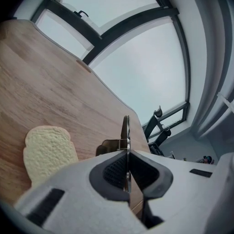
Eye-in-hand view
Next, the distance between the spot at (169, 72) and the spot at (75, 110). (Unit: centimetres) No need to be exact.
118 centimetres

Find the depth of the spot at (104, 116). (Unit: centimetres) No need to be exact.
30 centimetres

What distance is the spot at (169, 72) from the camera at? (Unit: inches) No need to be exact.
28 inches

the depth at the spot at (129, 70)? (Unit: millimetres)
737 millimetres

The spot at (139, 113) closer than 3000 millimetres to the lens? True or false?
true

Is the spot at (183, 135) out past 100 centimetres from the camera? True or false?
true

